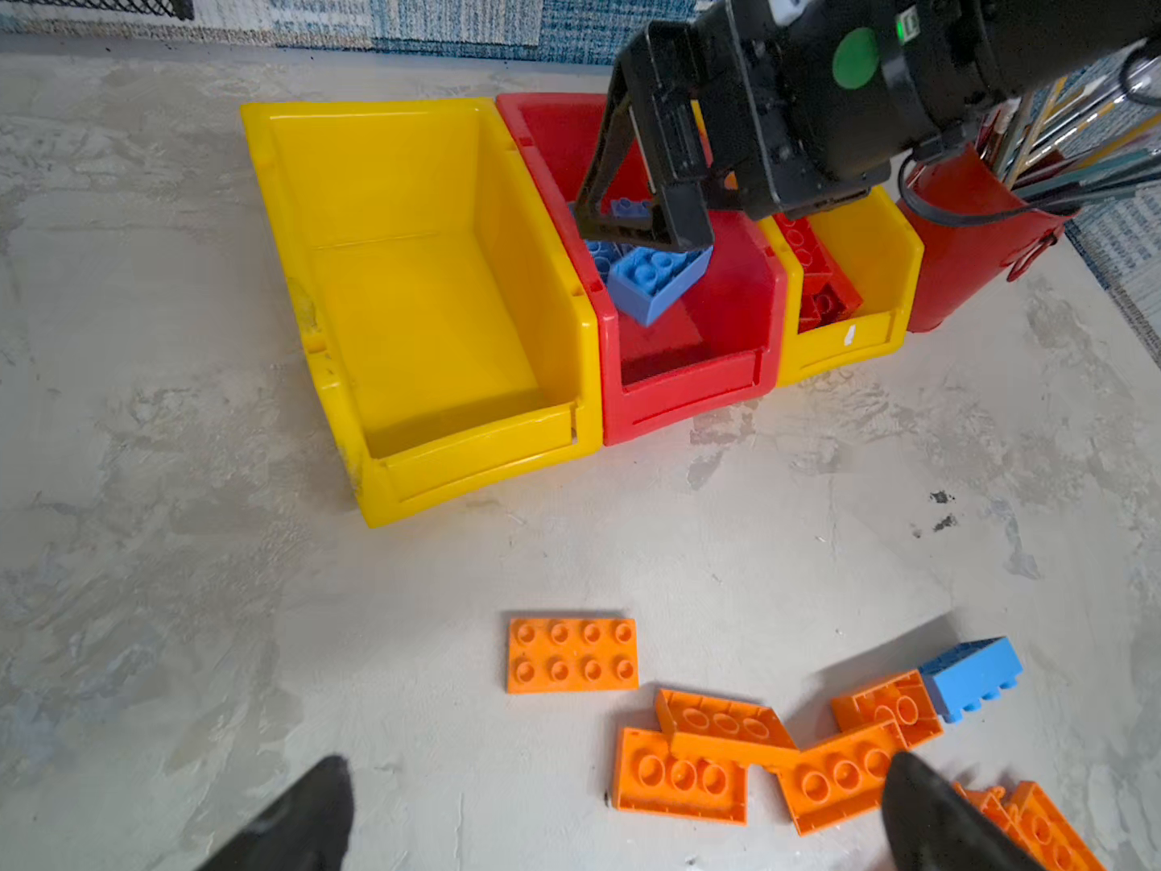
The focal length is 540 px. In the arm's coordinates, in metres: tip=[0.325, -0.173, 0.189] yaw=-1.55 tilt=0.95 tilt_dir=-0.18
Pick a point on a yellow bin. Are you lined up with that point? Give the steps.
Yellow bin: pixel (440, 304)
Spot straight below the gripper: (506, 762)
Gap right in the picture ≈ -0.058 m
Gap up in the picture ≈ 0.226 m
Picture right, in the arm's axes = (cos(yaw), sin(yaw)) = (cos(-1.55), sin(-1.55)) = (0.021, -1.000)
Picture up, in the arm's axes = (-sin(yaw), cos(yaw)) = (1.000, 0.021)
Move = gap right × picture right + gap up × picture up = -0.058 × (0.021, -1.000) + 0.226 × (1.000, 0.021) = (0.225, 0.063) m
Goal = tip + move = (0.325, -0.173) + (0.225, 0.063) = (0.550, -0.110) m
Length of the move = √(0.225² + 0.063²) = 0.234 m
Lined up (within 0.02 m)? 0.234 ≥ 0.02, so no
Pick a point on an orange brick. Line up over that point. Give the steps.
Orange brick: pixel (563, 653)
Spot straight below the gripper: (506, 762)
Gap right in the picture ≈ 0.023 m
Gap up in the picture ≈ 0.044 m
Picture right, in the arm's axes = (cos(yaw), sin(yaw)) = (cos(-1.55), sin(-1.55)) = (0.021, -1.000)
Picture up, in the arm's axes = (-sin(yaw), cos(yaw)) = (1.000, 0.021)
Move = gap right × picture right + gap up × picture up = 0.023 × (0.021, -1.000) + 0.044 × (1.000, 0.021) = (0.044, -0.022) m
Goal = tip + move = (0.325, -0.173) + (0.044, -0.022) = (0.369, -0.195) m
Length of the move = √(0.044² + (-0.022)²) = 0.049 m
Lined up already (within 0.02 m)? 0.049 ≥ 0.02, so no
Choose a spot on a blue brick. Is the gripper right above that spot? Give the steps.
Blue brick: pixel (977, 669)
Spot straight below the gripper: (506, 762)
Gap right in the picture ≈ 0.251 m
Gap up in the picture ≈ 0.040 m
Picture right, in the arm's axes = (cos(yaw), sin(yaw)) = (cos(-1.55), sin(-1.55)) = (0.021, -1.000)
Picture up, in the arm's axes = (-sin(yaw), cos(yaw)) = (1.000, 0.021)
Move = gap right × picture right + gap up × picture up = 0.251 × (0.021, -1.000) + 0.040 × (1.000, 0.021) = (0.045, -0.250) m
Goal = tip + move = (0.325, -0.173) + (0.045, -0.250) = (0.370, -0.423) m
Length of the move = √(0.045² + (-0.250)²) = 0.254 m
Lined up (within 0.02 m)? 0.254 ≥ 0.02, so no
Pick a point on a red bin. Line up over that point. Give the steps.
Red bin: pixel (965, 259)
Spot straight below the gripper: (506, 762)
Gap right in the picture ≈ 0.289 m
Gap up in the picture ≈ 0.292 m
Picture right, in the arm's axes = (cos(yaw), sin(yaw)) = (cos(-1.55), sin(-1.55)) = (0.021, -1.000)
Picture up, in the arm's axes = (-sin(yaw), cos(yaw)) = (1.000, 0.021)
Move = gap right × picture right + gap up × picture up = 0.289 × (0.021, -1.000) + 0.292 × (1.000, 0.021) = (0.298, -0.283) m
Goal = tip + move = (0.325, -0.173) + (0.298, -0.283) = (0.623, -0.456) m
Length of the move = √(0.298² + (-0.283)²) = 0.411 m
Lined up already (within 0.02 m)? 0.411 ≥ 0.02, so no
